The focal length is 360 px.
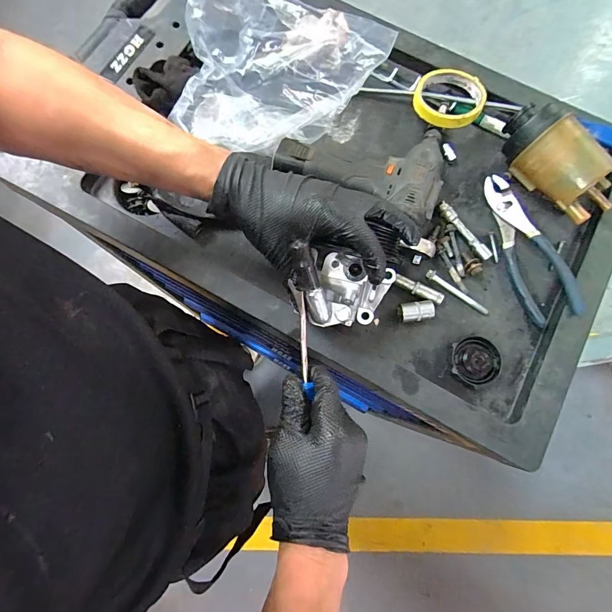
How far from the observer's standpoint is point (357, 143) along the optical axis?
1.651ft

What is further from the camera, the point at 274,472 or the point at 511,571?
the point at 511,571

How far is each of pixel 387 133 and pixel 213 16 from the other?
253 millimetres

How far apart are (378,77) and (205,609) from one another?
4.935 feet

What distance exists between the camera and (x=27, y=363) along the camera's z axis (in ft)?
0.645

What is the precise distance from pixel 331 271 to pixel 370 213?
0.213 ft

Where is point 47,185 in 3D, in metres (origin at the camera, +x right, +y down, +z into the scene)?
(-0.318, -0.148, 0.444)

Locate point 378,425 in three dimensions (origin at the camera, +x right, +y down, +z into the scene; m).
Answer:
(0.243, 0.401, 1.211)

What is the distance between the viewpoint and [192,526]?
337 mm

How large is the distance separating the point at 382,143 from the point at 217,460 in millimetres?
452

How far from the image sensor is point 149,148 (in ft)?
0.972

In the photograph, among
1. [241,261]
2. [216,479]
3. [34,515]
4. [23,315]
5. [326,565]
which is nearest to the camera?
[34,515]

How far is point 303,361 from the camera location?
32.9 centimetres

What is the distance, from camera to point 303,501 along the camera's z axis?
269 mm

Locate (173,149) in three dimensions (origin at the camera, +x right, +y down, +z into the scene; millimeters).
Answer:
(-109, -129, 298)

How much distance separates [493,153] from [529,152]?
0.072 metres

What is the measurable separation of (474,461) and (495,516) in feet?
0.643

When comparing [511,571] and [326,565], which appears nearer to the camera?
[326,565]

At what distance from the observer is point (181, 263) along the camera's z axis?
1.401 feet

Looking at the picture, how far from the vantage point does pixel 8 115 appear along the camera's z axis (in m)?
0.278

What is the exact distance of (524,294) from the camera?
0.446 meters

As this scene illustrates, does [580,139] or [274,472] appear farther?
[580,139]

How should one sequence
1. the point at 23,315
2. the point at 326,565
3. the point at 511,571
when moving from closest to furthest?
the point at 23,315, the point at 326,565, the point at 511,571
